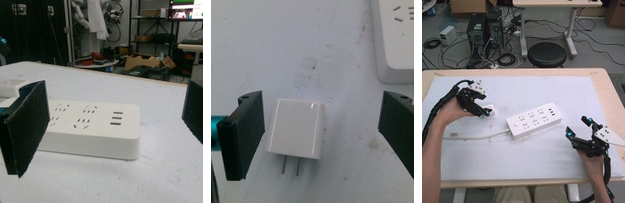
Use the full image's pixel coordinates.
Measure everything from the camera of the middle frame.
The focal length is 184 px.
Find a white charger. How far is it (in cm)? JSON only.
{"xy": [296, 128], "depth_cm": 15.6}
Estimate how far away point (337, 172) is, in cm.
16.6
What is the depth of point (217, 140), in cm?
7.4
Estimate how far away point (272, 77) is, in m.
0.21
